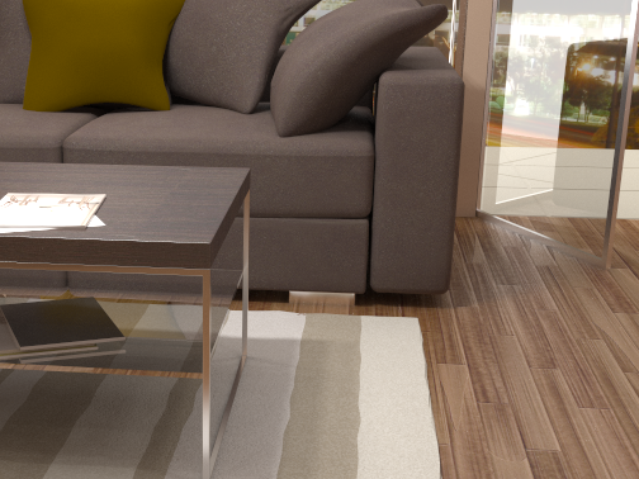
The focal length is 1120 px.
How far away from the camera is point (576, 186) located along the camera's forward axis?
4.50 metres

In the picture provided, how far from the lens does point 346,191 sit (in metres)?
3.67

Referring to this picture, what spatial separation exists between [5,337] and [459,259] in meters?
2.30

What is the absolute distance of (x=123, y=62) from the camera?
4130mm

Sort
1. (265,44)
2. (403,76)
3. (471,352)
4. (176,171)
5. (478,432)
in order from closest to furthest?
(478,432)
(176,171)
(471,352)
(403,76)
(265,44)

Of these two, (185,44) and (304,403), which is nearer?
(304,403)

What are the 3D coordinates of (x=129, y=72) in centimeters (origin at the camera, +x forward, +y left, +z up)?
(414, 70, 61)

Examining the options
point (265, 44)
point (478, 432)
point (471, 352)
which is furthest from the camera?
point (265, 44)

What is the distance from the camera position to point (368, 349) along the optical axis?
3360 mm

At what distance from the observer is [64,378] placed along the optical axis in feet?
9.92

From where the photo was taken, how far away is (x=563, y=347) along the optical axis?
3.45m

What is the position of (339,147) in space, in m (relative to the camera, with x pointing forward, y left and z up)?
(3.65, -0.06, 0.29)

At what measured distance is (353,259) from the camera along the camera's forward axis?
3728 mm

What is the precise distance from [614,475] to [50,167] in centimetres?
165

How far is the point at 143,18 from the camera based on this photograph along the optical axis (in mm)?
4196

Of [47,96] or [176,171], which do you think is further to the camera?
[47,96]

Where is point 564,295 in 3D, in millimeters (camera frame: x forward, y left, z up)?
(3994, -839, -199)

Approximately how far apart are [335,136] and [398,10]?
1.43 feet

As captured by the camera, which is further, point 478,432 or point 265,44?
point 265,44

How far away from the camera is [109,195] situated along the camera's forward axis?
8.93 ft

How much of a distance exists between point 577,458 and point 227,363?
1015 mm

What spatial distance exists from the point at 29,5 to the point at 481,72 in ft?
6.40

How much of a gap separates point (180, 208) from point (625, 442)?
121cm
